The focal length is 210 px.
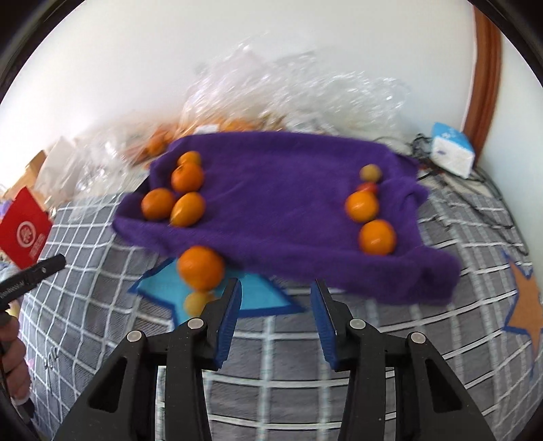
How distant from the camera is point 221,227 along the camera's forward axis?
0.215 metres

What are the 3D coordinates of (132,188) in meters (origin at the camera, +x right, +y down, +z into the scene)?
(-0.241, -0.072, 0.286)

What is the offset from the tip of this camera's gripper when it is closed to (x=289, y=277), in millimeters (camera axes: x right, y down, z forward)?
(11, 2, 42)

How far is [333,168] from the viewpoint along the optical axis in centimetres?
27.1

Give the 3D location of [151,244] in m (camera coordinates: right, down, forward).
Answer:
(-0.129, 0.014, 0.190)

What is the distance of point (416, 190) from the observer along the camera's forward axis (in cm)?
18.2

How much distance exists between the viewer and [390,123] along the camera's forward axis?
312mm

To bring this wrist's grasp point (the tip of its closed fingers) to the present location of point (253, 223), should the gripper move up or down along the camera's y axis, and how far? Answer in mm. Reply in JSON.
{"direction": "up", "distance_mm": 45}

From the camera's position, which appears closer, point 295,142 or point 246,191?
point 246,191

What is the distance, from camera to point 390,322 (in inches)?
5.59

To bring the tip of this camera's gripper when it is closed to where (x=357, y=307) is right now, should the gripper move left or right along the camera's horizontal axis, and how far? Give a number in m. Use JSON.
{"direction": "right", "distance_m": 0.066}

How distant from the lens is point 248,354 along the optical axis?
0.137 meters

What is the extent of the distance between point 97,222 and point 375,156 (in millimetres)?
432

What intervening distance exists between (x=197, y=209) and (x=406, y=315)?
22.8cm

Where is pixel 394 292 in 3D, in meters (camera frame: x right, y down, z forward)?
(0.097, 0.051, 0.147)

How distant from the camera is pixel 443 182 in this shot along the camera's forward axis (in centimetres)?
25.4

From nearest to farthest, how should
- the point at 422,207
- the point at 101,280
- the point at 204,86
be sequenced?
1. the point at 101,280
2. the point at 422,207
3. the point at 204,86

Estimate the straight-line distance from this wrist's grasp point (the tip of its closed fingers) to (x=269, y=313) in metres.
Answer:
0.043

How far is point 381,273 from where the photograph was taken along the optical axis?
0.144m

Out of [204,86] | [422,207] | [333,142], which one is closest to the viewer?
[422,207]

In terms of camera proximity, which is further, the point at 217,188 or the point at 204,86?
the point at 204,86

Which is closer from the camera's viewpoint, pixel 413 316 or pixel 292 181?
pixel 413 316

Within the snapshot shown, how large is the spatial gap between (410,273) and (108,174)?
461mm

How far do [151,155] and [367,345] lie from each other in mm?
460

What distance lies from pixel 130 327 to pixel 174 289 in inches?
2.38

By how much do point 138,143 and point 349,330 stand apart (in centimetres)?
42.3

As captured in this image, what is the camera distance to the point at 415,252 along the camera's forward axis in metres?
0.143
